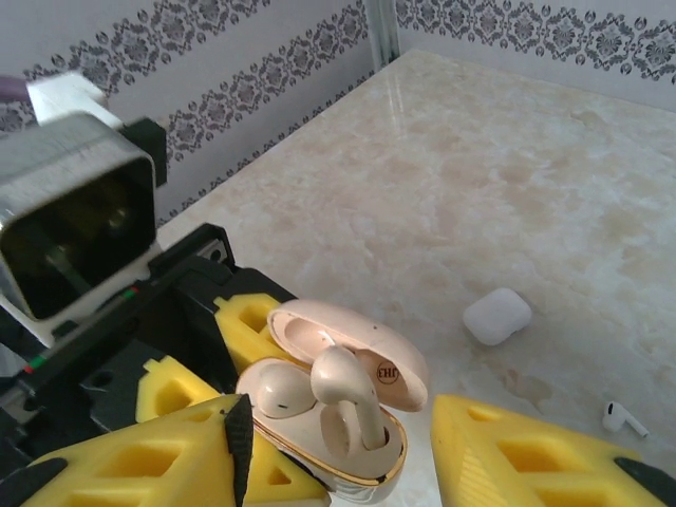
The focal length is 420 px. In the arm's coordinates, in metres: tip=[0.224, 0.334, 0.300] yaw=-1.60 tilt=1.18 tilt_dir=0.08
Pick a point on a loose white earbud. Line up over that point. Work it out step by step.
Loose white earbud: at (625, 419)
Where the gripper would land: (363, 448)
Gap right in the image ≈ 0.164 m
Gap up in the image ≈ 0.081 m
Image right, in the arm's axes = (cos(yaw), sin(yaw)) = (cos(-1.60), sin(-1.60)) = (-0.029, -1.000)
Image up, in the arm's axes = (-sin(yaw), cos(yaw)) = (1.000, -0.029)
Move = gap right × image right + gap up × image up = 0.164 × (-0.029, -1.000) + 0.081 × (1.000, -0.029) = (0.076, -0.166) m
Goal = tip + move = (0.224, 0.334) + (0.076, -0.166) = (0.300, 0.168) m
Length of the move = √(0.076² + (-0.166)²) = 0.183 m
Lined up before moving (within 0.02 m)? 0.183 ≥ 0.02, so no
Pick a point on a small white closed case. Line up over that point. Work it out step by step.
Small white closed case: at (496, 315)
Where the gripper would land: (363, 448)
Gap right in the image ≈ 0.088 m
Gap up in the image ≈ 0.180 m
Image right, in the arm's axes = (cos(yaw), sin(yaw)) = (cos(-1.60), sin(-1.60)) = (-0.029, -1.000)
Image up, in the arm's axes = (-sin(yaw), cos(yaw)) = (1.000, -0.029)
Move = gap right × image right + gap up × image up = 0.088 × (-0.029, -1.000) + 0.180 × (1.000, -0.029) = (0.177, -0.093) m
Goal = tip + move = (0.224, 0.334) + (0.177, -0.093) = (0.401, 0.241) m
Length of the move = √(0.177² + (-0.093)²) = 0.200 m
Lined up before moving (within 0.02 m)? 0.200 ≥ 0.02, so no
